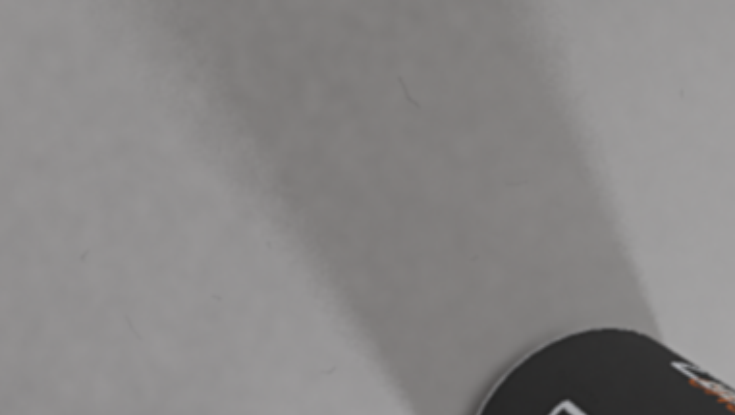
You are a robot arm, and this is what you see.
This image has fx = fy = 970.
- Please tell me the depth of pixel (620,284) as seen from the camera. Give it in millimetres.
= 264
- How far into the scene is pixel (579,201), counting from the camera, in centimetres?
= 25.2
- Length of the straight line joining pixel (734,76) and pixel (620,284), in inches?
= 2.3
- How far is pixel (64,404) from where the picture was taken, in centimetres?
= 21.8
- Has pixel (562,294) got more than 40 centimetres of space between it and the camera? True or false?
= False.
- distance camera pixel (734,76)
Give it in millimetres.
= 258
